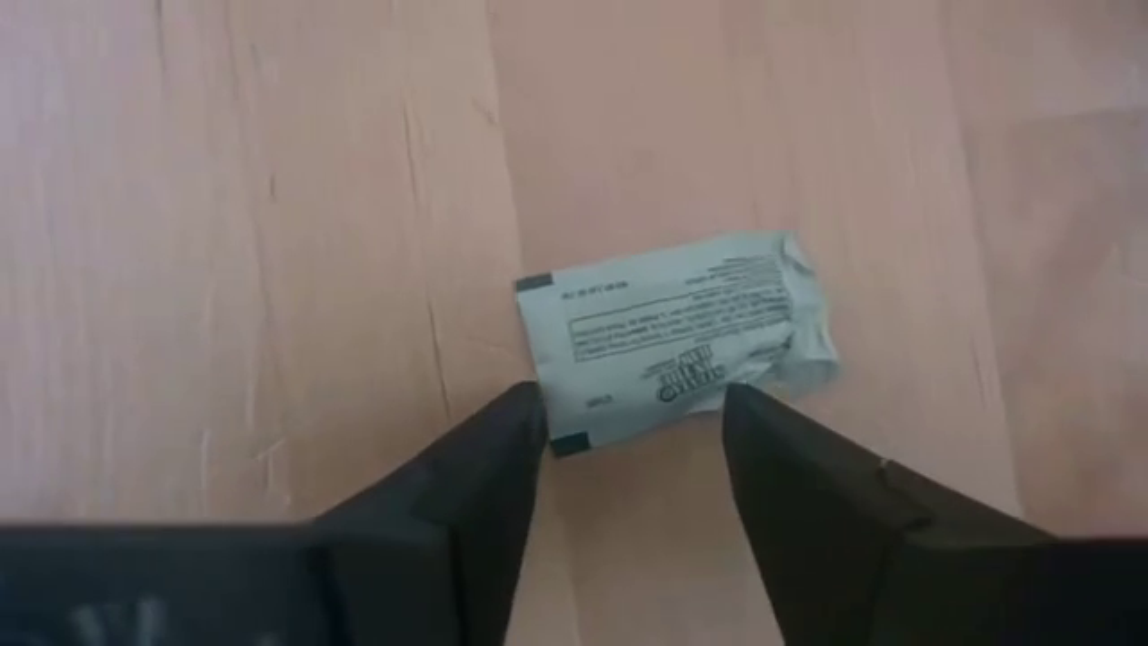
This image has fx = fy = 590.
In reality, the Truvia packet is 3.1 cm wide.
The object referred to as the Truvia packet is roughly 5.6 cm long.
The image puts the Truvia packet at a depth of 10.9 cm.
